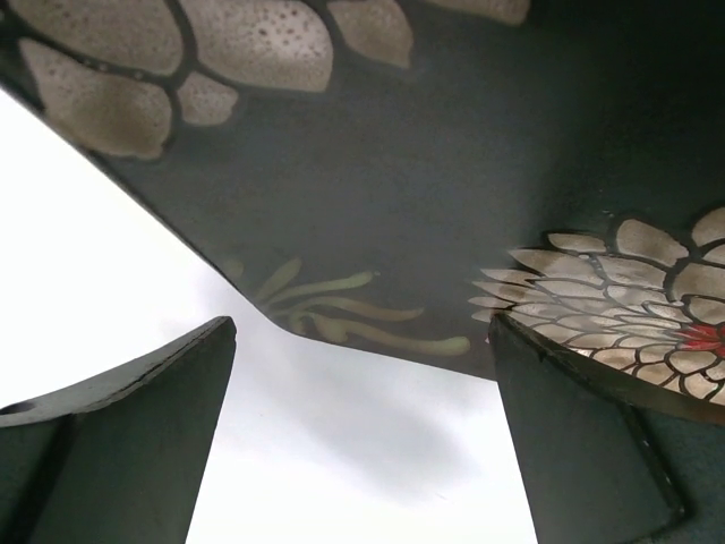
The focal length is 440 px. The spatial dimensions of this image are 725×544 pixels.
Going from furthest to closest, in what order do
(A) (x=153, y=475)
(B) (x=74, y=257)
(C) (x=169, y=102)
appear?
(B) (x=74, y=257), (A) (x=153, y=475), (C) (x=169, y=102)

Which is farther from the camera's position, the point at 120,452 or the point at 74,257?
the point at 74,257

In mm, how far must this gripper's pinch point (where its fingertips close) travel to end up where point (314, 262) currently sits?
37

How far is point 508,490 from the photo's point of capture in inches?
7.33

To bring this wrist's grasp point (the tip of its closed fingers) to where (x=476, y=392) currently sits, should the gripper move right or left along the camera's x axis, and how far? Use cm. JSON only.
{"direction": "right", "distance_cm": 4.6}

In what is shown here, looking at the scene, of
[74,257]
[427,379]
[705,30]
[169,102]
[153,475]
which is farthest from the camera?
[74,257]

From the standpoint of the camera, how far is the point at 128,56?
6.6 cm

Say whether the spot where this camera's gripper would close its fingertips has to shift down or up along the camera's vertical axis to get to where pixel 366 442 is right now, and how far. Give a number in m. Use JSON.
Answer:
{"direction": "down", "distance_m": 0.056}

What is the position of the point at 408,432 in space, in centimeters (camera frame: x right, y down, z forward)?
(1.8, 6.7, 18.9)

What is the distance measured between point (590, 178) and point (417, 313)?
76 mm

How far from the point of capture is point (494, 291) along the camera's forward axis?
120 millimetres

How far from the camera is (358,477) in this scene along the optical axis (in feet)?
0.656

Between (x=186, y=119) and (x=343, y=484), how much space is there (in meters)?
0.178

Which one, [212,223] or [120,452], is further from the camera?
[212,223]

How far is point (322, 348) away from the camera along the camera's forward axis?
188 mm

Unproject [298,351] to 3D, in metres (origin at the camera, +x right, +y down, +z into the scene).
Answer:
(-0.029, 0.033, 0.190)

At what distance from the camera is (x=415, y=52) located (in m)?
0.059

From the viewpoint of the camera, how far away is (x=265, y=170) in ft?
0.286

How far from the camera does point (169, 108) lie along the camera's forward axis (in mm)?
75

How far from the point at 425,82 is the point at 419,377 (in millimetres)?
139

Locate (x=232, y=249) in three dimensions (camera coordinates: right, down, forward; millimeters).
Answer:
(-37, -7, 121)

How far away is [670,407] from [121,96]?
0.339ft

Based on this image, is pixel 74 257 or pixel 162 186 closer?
pixel 162 186

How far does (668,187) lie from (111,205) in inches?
7.91

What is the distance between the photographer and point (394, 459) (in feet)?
0.636

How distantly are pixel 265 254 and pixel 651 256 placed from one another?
0.302ft

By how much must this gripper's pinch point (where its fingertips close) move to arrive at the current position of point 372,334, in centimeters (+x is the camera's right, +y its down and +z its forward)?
(0.4, 0.4, 1.6)
